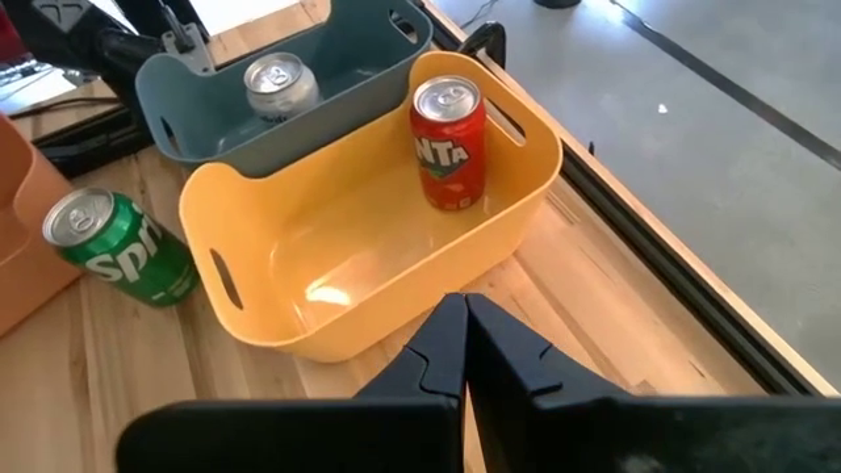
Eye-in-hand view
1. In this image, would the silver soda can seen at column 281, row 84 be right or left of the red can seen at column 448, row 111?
left
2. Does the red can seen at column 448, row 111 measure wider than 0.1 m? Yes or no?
no
